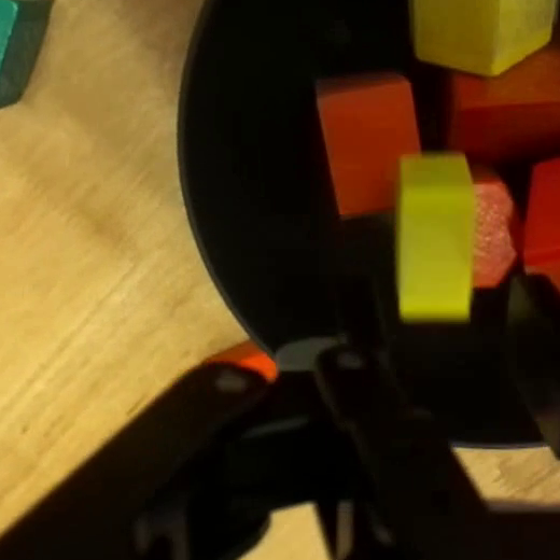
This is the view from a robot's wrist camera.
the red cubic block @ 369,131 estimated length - 0.039 m
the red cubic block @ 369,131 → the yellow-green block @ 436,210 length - 0.042 m
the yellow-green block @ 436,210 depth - 0.192 m
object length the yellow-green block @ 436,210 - 0.043 m
